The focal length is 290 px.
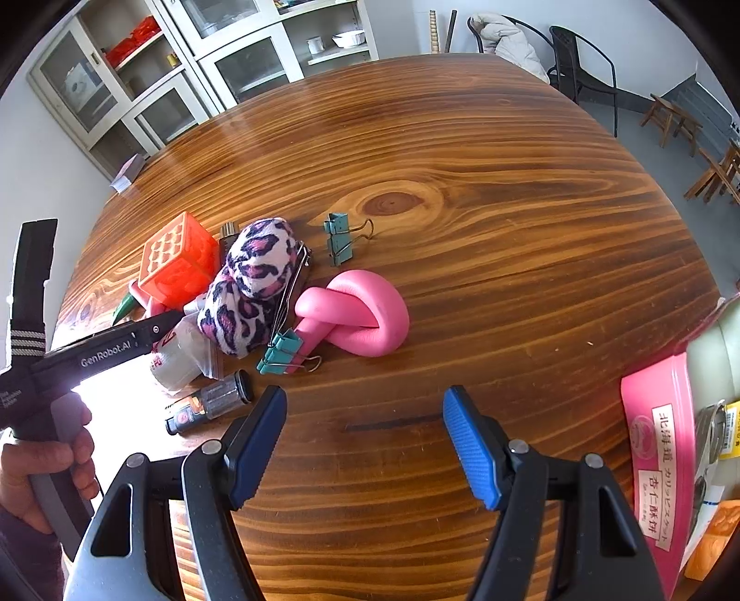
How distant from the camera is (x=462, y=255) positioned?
17.7 centimetres

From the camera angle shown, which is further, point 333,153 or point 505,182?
point 333,153

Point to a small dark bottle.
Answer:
(208, 402)

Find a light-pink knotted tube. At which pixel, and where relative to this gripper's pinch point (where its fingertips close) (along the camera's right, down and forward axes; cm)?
[356, 319], offset (-0.5, -3.5, 1.2)

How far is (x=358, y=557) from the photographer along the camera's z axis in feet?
0.378

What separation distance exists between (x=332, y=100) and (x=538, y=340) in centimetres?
39.4

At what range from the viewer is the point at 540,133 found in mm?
218

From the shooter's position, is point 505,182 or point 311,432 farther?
point 505,182

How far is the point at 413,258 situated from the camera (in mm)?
183

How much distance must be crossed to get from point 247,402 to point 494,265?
180 mm

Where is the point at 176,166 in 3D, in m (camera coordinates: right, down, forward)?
(-0.323, -0.258, 0.362)

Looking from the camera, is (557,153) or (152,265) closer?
(152,265)

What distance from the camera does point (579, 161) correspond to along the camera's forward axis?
0.194 metres

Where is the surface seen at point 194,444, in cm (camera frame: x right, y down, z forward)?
(-12.0, 9.1, 16.0)

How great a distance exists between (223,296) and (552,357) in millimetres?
195

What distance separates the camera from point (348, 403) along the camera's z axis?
0.154 meters

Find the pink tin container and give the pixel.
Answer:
(657, 472)

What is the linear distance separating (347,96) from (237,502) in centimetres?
44.7

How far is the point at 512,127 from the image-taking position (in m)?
0.228

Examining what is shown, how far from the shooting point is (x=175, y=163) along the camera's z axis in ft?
1.213
